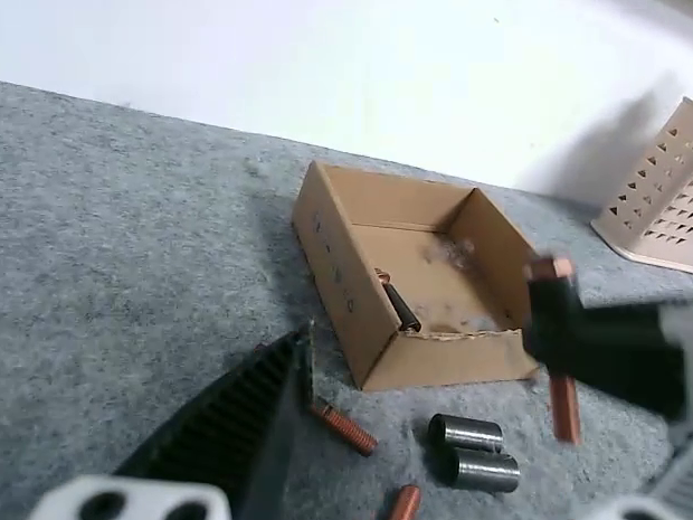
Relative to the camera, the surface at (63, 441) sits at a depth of 195 millimetres.
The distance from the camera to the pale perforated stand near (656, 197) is 525 millimetres.
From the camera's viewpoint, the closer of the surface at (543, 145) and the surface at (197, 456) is the surface at (197, 456).
